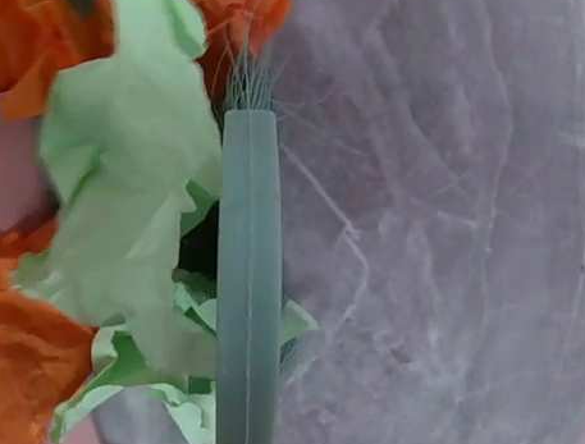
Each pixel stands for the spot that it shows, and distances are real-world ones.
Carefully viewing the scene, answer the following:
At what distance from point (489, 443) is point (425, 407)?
9.7 cm

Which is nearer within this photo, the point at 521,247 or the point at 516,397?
the point at 521,247

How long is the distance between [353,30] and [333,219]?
72 millimetres

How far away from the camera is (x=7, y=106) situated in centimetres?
12.9

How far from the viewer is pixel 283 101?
183 millimetres

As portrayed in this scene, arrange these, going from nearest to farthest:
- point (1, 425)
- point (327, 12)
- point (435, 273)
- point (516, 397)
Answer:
point (1, 425) → point (327, 12) → point (435, 273) → point (516, 397)

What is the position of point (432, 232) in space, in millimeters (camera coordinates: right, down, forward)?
(63, 4, 237)

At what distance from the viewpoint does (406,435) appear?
0.28 m

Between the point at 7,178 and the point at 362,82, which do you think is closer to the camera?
the point at 7,178

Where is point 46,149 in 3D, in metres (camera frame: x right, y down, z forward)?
(-0.067, -0.021, 0.138)

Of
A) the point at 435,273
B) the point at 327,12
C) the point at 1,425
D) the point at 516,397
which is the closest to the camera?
the point at 1,425

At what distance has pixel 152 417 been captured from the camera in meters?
0.19

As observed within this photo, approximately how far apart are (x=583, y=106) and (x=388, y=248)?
0.16 m

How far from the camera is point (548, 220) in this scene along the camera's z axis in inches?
11.23

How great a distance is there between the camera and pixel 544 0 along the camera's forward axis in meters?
0.24

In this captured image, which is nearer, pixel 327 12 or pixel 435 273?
pixel 327 12

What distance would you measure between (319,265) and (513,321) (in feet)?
0.50

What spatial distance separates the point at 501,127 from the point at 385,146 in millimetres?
73

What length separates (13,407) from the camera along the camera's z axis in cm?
13.8

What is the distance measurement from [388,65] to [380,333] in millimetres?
116

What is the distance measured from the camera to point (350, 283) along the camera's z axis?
221 mm

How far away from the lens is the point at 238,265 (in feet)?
0.26

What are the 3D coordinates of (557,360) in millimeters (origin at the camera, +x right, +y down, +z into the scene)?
(193, 94, 345)
